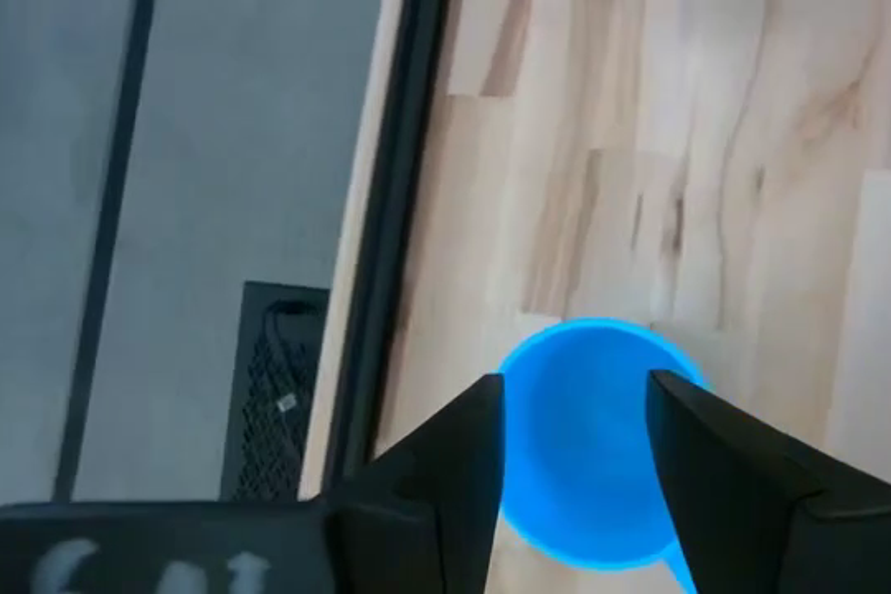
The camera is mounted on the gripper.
> Work out how much the end effector should move sideways and vertically to point at the blue mug. I need it in inches.
0.5 in to the right and 3.6 in down in the gripper's own frame.
> From the tips of the fingers, how far forward along the approach axis is the blue mug? I need it in inches.
2.8 in in the pointing direction.
